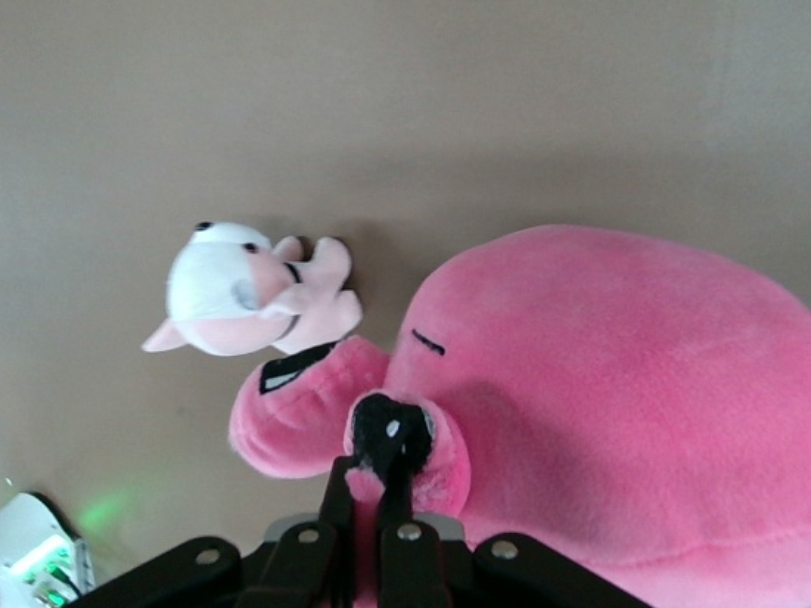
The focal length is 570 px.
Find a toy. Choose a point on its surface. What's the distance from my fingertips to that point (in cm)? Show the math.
Where the fingertips would meet: at (373, 487), depth ≈ 16.4 cm
Toy: at (245, 295), depth ≈ 44.3 cm
Ahead = object depth − fingertip depth = 44.3 − 16.4 = 27.9 cm
Right of the fingertips ≈ -11.7 cm
Down from the fingertips ≈ -4.7 cm
Straight-line distance = √(ahead² + right² + down²) = √(27.9² + (-11.7)² + (-4.7)²) = 30.6 cm
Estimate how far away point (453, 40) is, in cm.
47.0
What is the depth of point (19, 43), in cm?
71.1
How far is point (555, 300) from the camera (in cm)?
22.7
